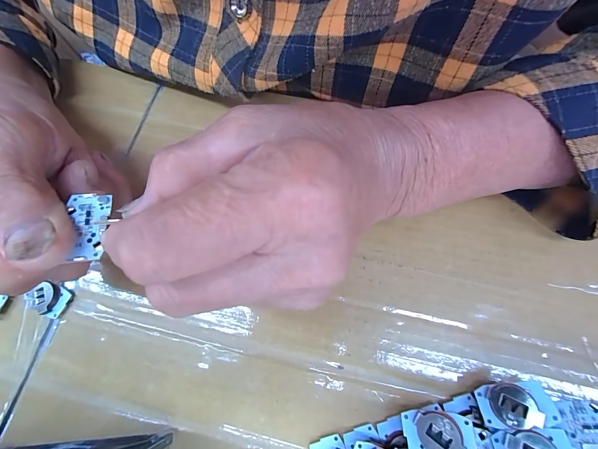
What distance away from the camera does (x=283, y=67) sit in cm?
16.6

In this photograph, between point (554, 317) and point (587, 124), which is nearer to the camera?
point (587, 124)

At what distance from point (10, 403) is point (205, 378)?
0.11m

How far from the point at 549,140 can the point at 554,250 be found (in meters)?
0.08

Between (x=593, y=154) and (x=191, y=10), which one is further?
(x=191, y=10)

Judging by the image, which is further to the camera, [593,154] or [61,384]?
[61,384]

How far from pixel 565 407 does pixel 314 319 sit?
0.397 feet

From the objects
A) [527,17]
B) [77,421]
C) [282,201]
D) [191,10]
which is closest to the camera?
[282,201]

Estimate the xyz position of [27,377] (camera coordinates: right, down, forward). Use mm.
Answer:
(-158, 89, 161)

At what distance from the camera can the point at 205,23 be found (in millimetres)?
180

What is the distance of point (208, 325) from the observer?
166mm

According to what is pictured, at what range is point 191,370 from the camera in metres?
0.16

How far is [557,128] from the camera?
0.420ft

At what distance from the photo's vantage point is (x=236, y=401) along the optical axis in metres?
0.15

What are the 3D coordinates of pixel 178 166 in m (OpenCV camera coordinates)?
(-0.044, -0.021, 0.102)

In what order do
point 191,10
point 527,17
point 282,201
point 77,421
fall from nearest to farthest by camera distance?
point 282,201 → point 527,17 → point 77,421 → point 191,10

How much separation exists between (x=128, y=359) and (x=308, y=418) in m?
0.11

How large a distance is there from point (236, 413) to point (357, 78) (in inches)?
8.55

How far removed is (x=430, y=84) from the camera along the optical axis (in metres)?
0.17

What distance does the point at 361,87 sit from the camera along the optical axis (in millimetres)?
191

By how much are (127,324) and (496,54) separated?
25.5 centimetres

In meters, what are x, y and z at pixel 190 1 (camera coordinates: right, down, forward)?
(-0.068, -0.139, 0.173)

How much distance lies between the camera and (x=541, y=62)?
0.456 feet
